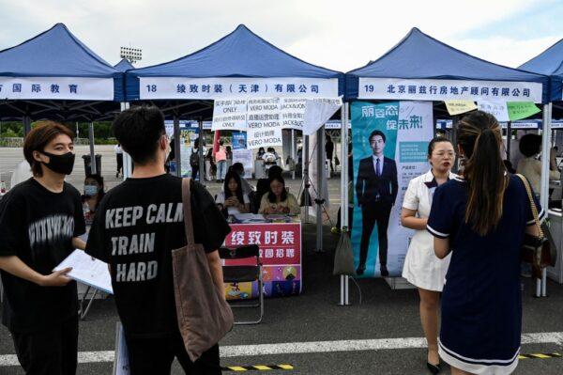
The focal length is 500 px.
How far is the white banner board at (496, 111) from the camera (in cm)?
543.4
